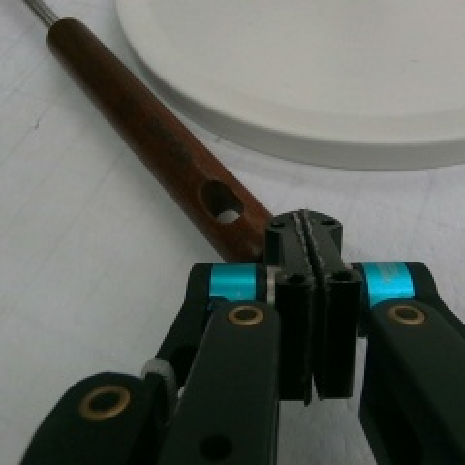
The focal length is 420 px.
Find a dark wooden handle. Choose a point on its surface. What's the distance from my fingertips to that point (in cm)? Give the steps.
Where the fingertips would meet: pixel (288, 256), depth ≈ 11.2 cm
Dark wooden handle: pixel (229, 216), depth ≈ 11.4 cm
Ahead = object depth - fingertip depth = 11.4 - 11.2 = 0.2 cm
Right of the fingertips ≈ -1.6 cm
Down from the fingertips ≈ -1.1 cm
Straight-line distance = sqrt(ahead^2 + right^2 + down^2) = sqrt(0.2^2 + (-1.6)^2 + (-1.1)^2) = 2.0 cm
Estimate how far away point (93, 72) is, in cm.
14.4
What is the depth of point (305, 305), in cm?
6.4
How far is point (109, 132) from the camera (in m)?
0.148
